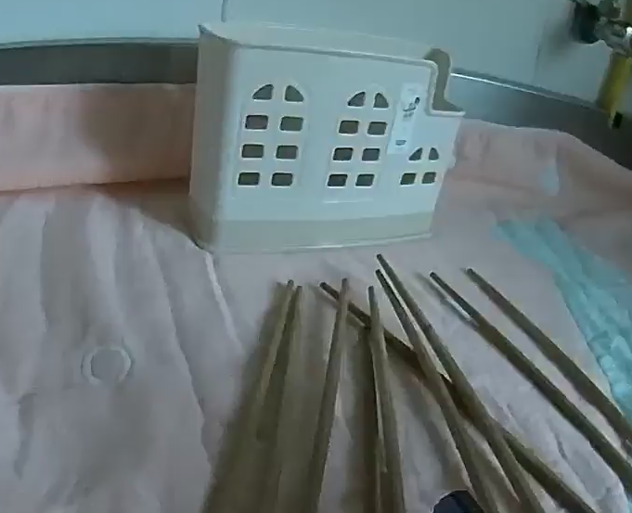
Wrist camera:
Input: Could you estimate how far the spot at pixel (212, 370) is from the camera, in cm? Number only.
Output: 28.0
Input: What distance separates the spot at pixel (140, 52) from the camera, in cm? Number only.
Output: 41.6
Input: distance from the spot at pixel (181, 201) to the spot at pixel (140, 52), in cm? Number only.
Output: 12.5
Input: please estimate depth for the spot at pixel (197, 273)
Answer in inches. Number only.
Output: 13.8
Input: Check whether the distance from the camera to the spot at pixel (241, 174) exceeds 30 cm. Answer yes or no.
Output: Yes.
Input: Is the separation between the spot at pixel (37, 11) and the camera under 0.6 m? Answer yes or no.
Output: Yes.
